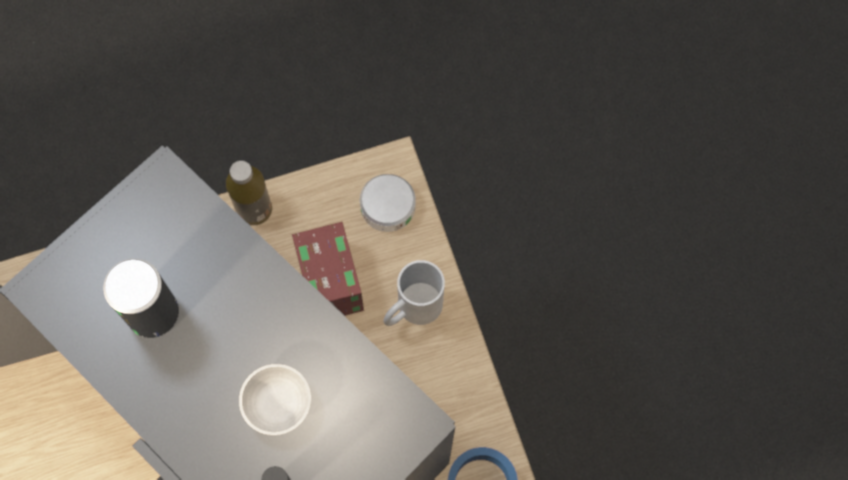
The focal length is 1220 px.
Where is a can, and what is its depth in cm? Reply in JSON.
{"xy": [387, 202], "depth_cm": 184.7}
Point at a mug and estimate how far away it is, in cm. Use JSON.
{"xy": [418, 289], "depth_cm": 183.5}
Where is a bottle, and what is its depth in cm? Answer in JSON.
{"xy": [249, 193], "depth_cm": 176.2}
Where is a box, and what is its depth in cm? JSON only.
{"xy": [330, 266], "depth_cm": 175.0}
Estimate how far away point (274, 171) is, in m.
2.82
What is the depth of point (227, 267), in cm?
153.8
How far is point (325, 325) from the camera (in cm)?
151.5
